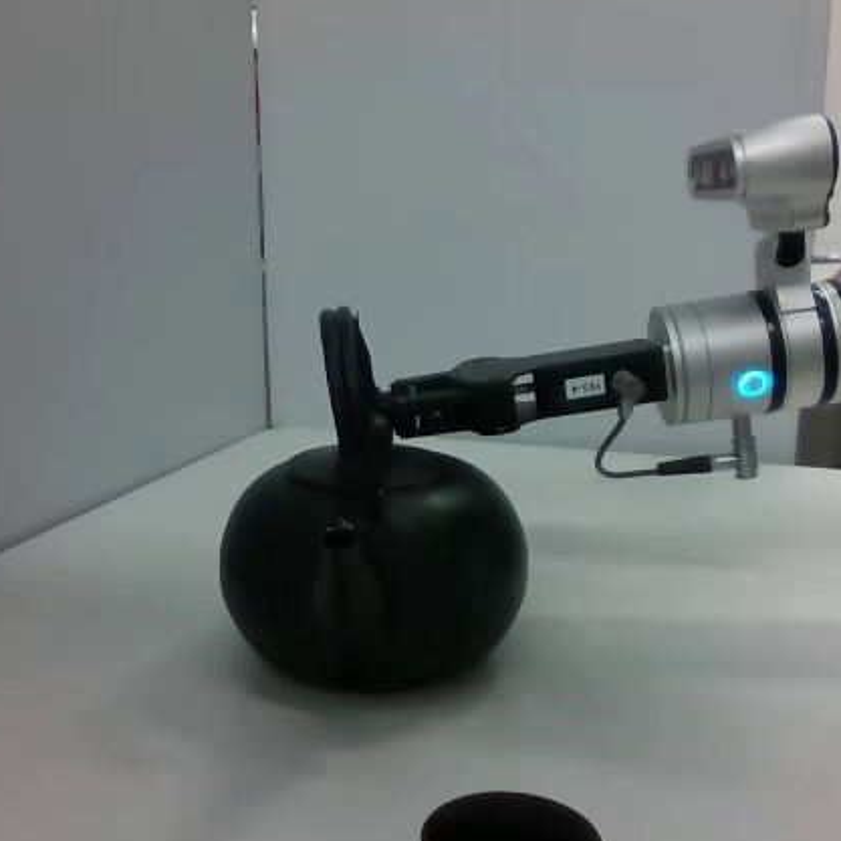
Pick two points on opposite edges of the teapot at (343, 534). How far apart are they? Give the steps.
Actual size ~ 11.2 cm
Edge pixels: (236, 625), (440, 454)
Apparent size = sqrt((440 - 236)**2 + (625 - 454)**2) = 266 px
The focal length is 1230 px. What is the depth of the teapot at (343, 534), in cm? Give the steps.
Depth = focal length * actual size / apparent size = 1230 * 11.2 / 266 = 51.8 cm
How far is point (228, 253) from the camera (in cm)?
90.7
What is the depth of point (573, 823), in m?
0.356
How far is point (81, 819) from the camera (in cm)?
42.4
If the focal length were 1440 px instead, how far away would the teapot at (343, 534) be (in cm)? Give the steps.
Depth = focal length * actual size / apparent size = 1440 * 11.2 / 266 = 60.6 cm
